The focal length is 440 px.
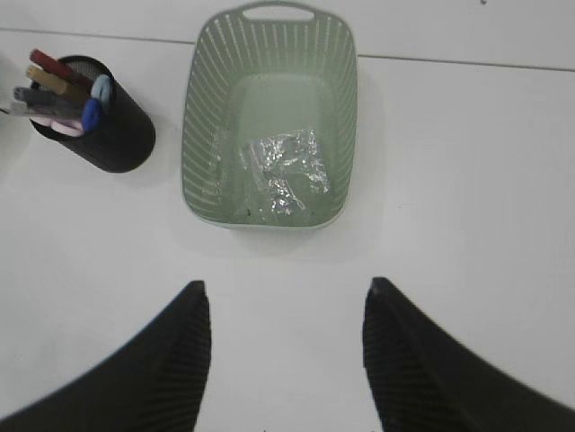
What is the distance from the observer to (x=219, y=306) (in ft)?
1.487

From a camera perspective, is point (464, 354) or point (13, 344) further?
point (13, 344)

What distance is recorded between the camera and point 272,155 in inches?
18.40

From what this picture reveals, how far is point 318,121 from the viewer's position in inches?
19.33

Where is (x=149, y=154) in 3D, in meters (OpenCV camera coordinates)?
(-0.157, -0.050, 0.496)

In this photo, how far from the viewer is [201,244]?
47.0 cm

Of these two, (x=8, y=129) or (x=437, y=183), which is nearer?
(x=437, y=183)

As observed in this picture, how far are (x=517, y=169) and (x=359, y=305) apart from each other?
0.217m

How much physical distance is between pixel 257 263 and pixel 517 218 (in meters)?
0.270

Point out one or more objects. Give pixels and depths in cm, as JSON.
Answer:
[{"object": "crumpled plastic sheet", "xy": [283, 172], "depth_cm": 46.4}]

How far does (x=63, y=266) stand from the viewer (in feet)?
1.554

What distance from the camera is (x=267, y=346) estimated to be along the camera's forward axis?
44.1cm

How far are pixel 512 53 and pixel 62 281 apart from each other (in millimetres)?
548

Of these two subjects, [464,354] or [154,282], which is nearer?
[464,354]

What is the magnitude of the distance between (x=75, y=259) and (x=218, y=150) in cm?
19.6

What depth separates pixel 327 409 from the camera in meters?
0.423

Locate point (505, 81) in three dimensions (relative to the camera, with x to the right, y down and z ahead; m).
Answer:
(0.237, -0.129, 0.487)

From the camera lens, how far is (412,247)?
453 mm
